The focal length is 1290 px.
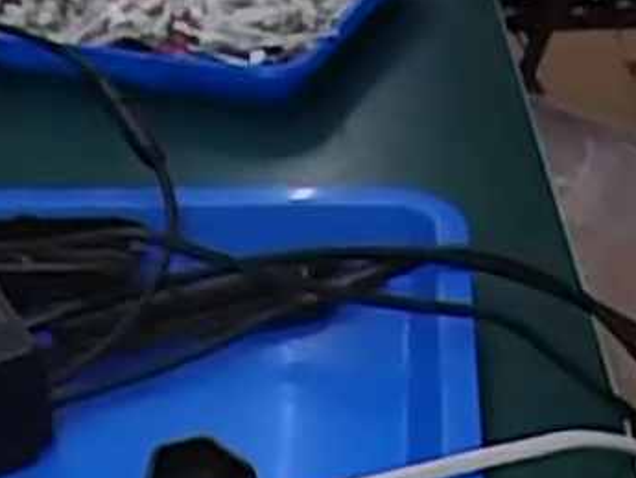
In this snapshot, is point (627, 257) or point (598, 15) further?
point (598, 15)

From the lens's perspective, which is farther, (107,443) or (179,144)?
(179,144)

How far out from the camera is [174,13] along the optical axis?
0.751 metres

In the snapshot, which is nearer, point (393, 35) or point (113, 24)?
point (113, 24)

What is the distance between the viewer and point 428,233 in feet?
1.869

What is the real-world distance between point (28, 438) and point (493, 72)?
25.35 inches

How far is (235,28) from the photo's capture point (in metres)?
0.750

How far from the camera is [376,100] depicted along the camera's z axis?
872mm

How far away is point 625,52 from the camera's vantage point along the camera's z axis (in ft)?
9.347

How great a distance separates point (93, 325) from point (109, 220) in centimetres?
6.2

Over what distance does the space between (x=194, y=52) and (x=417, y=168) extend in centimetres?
26.3

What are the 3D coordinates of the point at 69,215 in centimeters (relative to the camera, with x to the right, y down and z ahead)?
(-11.0, -1.1, 56.5)

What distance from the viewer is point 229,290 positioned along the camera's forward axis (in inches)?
20.59

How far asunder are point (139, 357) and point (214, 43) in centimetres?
27.3

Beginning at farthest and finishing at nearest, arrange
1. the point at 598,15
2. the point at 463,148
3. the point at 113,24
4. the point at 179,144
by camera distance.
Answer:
the point at 598,15 → the point at 463,148 → the point at 113,24 → the point at 179,144

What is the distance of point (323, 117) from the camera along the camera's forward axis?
30.49 inches

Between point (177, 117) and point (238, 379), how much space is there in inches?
8.32

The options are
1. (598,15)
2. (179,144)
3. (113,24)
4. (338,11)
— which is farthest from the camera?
(598,15)

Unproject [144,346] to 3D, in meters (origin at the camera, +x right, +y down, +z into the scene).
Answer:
(-0.070, 0.043, 0.523)

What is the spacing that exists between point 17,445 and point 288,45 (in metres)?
0.359

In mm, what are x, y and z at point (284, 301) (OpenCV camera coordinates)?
(-14, 26, 528)

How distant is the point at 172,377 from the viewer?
1.665 ft

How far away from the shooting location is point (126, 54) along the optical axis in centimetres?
71.7
